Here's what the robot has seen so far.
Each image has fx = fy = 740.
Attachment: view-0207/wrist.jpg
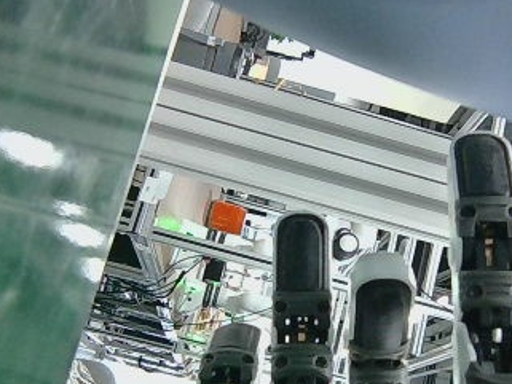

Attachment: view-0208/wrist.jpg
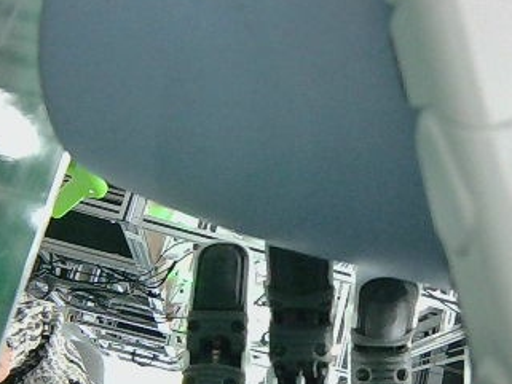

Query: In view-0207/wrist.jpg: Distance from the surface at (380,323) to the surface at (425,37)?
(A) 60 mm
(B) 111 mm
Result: B
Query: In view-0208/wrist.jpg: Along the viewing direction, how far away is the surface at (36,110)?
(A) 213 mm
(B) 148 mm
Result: A
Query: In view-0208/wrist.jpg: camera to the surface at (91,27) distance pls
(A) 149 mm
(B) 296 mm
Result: A
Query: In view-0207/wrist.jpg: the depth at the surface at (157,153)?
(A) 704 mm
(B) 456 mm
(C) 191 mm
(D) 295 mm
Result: B
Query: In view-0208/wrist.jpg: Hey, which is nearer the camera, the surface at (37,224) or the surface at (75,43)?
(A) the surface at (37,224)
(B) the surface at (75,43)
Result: B
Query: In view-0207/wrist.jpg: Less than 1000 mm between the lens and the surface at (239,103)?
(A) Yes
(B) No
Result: A
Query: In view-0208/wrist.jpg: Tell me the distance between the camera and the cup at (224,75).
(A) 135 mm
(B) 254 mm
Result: A
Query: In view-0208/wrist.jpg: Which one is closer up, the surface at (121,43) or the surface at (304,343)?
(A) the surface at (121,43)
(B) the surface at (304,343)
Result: A
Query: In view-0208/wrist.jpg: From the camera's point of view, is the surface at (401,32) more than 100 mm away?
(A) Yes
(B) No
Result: B
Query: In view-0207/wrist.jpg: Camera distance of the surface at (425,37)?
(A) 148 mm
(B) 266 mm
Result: A
